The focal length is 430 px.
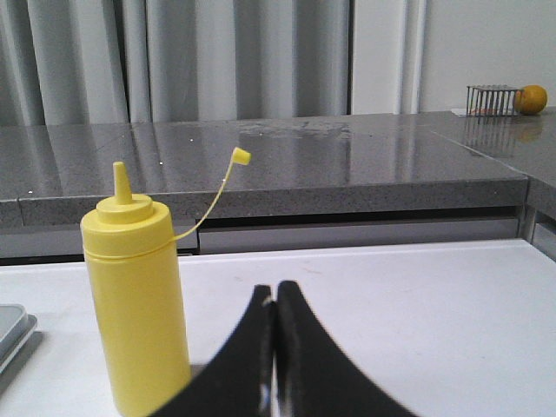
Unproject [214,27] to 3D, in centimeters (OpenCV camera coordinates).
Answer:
(-15.8, -44.2, 111.2)

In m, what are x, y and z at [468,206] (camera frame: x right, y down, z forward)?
(0.264, 0.011, 0.587)

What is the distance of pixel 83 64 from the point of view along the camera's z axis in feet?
3.621

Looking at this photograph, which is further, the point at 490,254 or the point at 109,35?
the point at 109,35

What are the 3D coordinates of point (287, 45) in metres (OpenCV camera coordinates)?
(0.033, -0.396, 1.112)

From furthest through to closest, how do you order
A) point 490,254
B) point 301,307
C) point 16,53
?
point 16,53
point 490,254
point 301,307

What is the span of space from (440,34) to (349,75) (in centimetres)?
24.5

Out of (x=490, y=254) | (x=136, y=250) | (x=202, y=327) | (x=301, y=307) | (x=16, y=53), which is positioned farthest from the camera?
(x=16, y=53)

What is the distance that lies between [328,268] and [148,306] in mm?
298

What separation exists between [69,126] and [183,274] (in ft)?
2.441

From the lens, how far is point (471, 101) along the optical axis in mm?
1076

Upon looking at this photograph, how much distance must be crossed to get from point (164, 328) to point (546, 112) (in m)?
1.094

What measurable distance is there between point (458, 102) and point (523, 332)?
0.869 meters

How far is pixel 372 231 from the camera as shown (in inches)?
24.01

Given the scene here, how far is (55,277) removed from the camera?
563mm

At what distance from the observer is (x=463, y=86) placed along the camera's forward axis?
114.7cm

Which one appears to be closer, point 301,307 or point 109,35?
point 301,307

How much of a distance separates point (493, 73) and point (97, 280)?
115.9 cm

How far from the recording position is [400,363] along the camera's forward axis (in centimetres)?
39.0

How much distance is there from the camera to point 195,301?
0.499 meters

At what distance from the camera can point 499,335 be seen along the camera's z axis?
1.384 feet

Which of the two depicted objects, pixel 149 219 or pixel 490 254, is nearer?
pixel 149 219

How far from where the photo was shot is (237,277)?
54.6 cm
